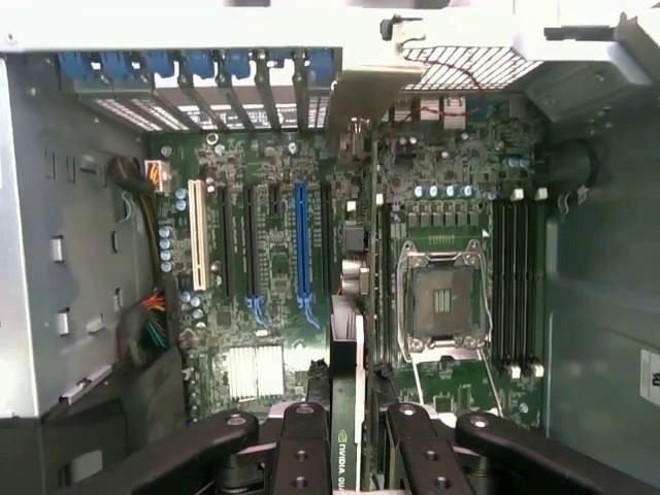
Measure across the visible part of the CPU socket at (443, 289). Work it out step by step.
Real size ≈ 8.5 cm
Opposite edges: (442, 252), (445, 353)
Apparent size = √((445 − 442)² + (353 − 252)²) = 101 px
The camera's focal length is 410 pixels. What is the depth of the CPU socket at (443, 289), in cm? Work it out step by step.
Distance from the camera = focal length × real size ÷ apparent size = 410 × 8.5 ÷ 101 = 34.5 cm
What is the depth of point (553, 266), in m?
0.338
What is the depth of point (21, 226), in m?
0.182
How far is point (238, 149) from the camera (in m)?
0.325
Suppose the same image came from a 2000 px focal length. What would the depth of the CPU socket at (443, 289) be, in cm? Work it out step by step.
Distance from the camera = focal length × real size ÷ apparent size = 2000 × 8.5 ÷ 101 = 168.3 cm
